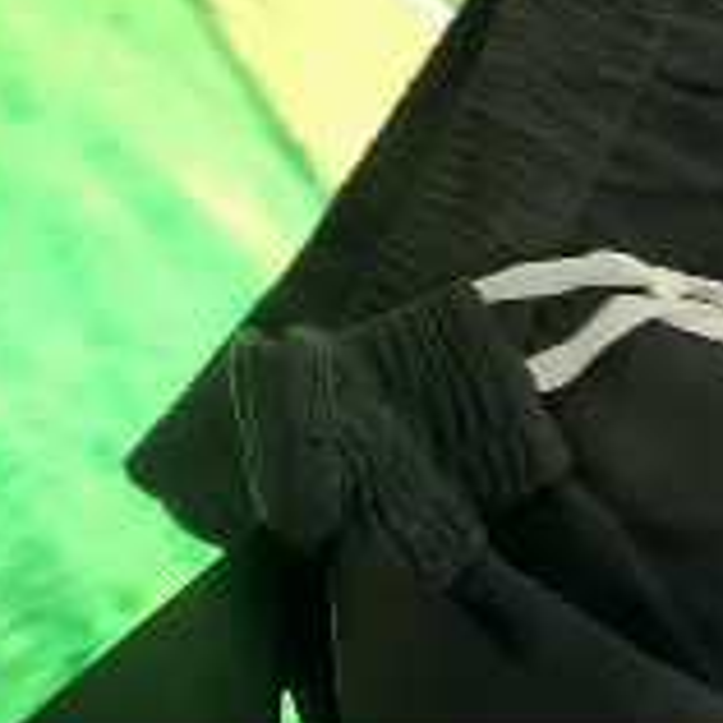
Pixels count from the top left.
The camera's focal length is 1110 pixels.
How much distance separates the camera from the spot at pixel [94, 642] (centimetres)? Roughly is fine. About 31cm
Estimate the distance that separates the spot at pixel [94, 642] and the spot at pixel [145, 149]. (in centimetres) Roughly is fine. About 15cm
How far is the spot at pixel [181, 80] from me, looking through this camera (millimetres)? About 353mm
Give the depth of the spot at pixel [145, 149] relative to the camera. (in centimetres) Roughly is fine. About 35cm
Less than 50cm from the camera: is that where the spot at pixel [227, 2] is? Yep
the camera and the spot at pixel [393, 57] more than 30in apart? Nope
